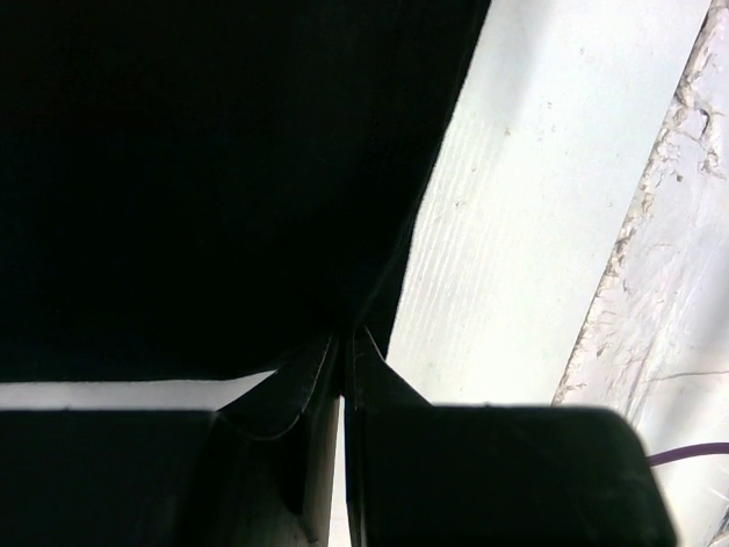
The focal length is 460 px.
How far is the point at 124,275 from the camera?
5.07 inches

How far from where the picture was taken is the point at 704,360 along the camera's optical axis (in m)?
0.377

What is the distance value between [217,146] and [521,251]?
14.4 centimetres

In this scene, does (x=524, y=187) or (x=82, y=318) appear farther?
(x=524, y=187)

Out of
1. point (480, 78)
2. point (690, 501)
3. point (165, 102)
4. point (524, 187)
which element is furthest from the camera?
point (690, 501)

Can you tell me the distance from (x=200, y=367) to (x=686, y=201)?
0.285 metres

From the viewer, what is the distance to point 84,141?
0.113 metres

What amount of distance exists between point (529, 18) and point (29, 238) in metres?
0.179

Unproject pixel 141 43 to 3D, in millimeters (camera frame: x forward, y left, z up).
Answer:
(110, 55, 56)

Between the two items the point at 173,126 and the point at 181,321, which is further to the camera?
the point at 181,321

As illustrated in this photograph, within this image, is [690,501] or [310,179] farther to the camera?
[690,501]

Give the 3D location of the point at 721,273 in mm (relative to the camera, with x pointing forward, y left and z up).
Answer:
(333, -264, 0)

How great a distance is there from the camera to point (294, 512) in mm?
63

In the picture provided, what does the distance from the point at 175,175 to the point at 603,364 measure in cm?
27.3

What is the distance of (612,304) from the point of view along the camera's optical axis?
26.8 centimetres

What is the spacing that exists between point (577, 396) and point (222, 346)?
9.11 inches

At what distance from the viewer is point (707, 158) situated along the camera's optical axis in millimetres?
266

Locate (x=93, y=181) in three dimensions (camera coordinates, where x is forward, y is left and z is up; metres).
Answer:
(0.117, 0.070, 0.024)

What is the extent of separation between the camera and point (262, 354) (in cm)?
15.9

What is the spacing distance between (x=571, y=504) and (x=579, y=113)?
207 millimetres

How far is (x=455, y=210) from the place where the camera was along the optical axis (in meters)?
0.182

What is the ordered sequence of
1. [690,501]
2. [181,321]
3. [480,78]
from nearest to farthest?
1. [181,321]
2. [480,78]
3. [690,501]

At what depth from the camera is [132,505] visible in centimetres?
3.0
